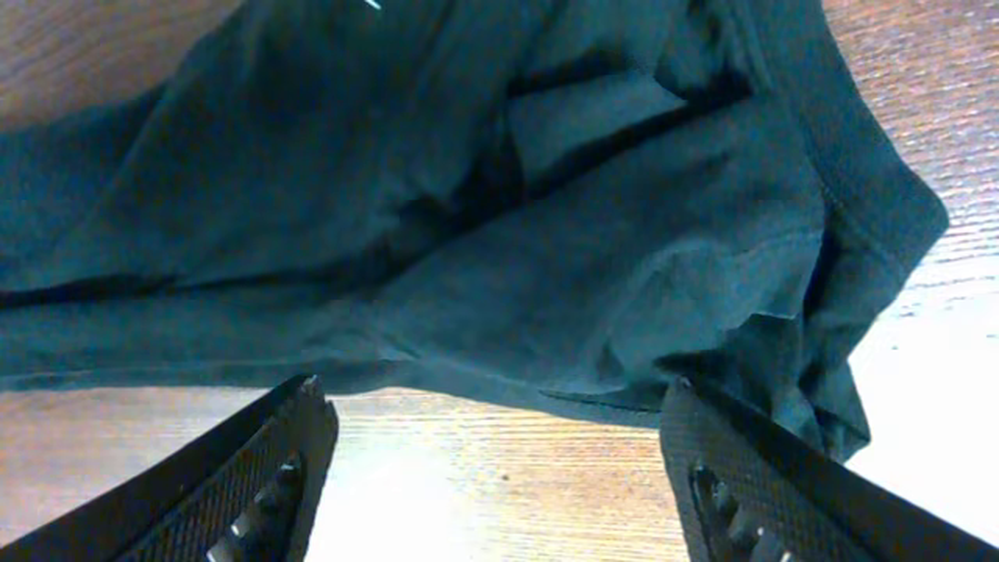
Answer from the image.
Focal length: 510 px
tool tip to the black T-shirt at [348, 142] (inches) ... 5.6
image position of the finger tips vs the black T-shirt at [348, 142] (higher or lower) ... lower
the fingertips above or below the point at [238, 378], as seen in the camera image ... below
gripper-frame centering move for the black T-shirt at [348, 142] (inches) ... left by 2.2, then up by 1.5
